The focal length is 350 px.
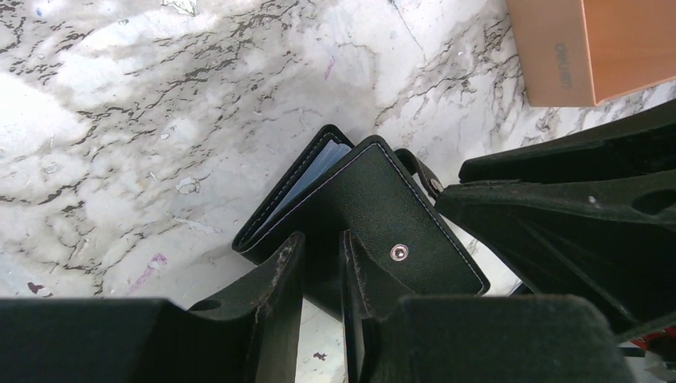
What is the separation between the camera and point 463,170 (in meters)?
0.163

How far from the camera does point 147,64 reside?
0.408 feet

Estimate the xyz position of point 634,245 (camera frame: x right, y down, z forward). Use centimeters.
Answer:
(9.1, 1.5, 10.6)

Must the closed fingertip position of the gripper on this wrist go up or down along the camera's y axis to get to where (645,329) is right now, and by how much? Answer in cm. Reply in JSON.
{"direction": "down", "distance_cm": 2.4}

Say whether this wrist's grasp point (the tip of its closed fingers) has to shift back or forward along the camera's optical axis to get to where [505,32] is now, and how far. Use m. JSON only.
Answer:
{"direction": "forward", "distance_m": 0.072}

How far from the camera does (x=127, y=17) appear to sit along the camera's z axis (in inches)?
4.67

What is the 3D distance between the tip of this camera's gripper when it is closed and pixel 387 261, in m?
0.034

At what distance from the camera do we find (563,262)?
4.96 inches

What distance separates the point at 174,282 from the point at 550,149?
16.1 cm

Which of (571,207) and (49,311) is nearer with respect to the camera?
(49,311)

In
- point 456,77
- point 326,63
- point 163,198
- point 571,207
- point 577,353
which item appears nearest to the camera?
point 577,353

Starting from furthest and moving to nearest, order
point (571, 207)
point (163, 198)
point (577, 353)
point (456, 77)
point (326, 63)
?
1. point (456, 77)
2. point (326, 63)
3. point (163, 198)
4. point (571, 207)
5. point (577, 353)

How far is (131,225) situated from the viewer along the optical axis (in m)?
0.133

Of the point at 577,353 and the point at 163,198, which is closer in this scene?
the point at 577,353

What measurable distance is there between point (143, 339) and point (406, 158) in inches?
6.16

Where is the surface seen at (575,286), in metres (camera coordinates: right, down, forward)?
(0.087, 0.034, 0.127)

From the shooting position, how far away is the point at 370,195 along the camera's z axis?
0.498ft

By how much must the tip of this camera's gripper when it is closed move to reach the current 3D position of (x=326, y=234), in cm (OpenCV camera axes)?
(0.1, -0.1, 0.5)

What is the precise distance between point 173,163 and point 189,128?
15mm

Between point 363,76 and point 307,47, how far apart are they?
3.3 cm

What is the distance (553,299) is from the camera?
3.5cm

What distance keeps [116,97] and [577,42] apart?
23.8cm

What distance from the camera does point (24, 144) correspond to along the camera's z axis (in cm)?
11.2

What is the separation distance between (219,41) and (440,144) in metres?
0.136

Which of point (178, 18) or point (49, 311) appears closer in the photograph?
point (49, 311)

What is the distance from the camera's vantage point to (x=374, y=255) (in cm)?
16.0

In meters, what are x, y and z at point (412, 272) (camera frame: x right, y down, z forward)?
(0.034, 0.037, 0.166)
